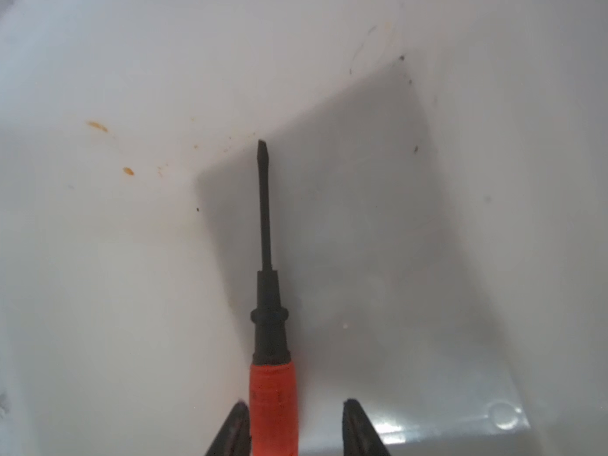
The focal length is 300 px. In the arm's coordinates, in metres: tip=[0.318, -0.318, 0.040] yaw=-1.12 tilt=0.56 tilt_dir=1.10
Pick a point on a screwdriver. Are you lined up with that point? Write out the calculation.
Screwdriver: at (272, 413)
Spot straight below the gripper: (319, 380)
Error right in the picture ~ -0.010 m
Error up in the picture ~ -0.002 m
Picture right, in the arm's axes = (cos(yaw), sin(yaw)) = (cos(-1.12), sin(-1.12)) = (0.436, -0.900)
Picture up, in the arm's axes = (-sin(yaw), cos(yaw)) = (0.900, 0.436)
Move = error right * picture right + error up * picture up = -0.010 * (0.436, -0.900) + (-0.002) * (0.900, 0.436) = (-0.006, 0.008) m
New position = tip + move = (0.318, -0.318) + (-0.006, 0.008) = (0.312, -0.310) m
Distance to move = sqrt((-0.006)**2 + 0.008**2) = 0.010 m
Lined up (within 0.02 m)? 0.010 < 0.02, so yes
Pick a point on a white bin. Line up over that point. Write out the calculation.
White bin: at (517, 203)
Spot straight below the gripper: (319, 380)
Error right in the picture ~ 0.066 m
Error up in the picture ~ 0.065 m
Picture right, in the arm's axes = (cos(yaw), sin(yaw)) = (cos(-1.12), sin(-1.12)) = (0.436, -0.900)
Picture up, in the arm's axes = (-sin(yaw), cos(yaw)) = (0.900, 0.436)
Move = error right * picture right + error up * picture up = 0.066 * (0.436, -0.900) + 0.065 * (0.900, 0.436) = (0.087, -0.031) m
New position = tip + move = (0.318, -0.318) + (0.087, -0.031) = (0.405, -0.349) m
Distance to move = sqrt(0.087**2 + (-0.031)**2) = 0.092 m
Already lined up (within 0.02 m)? 0.092 >= 0.02, so no
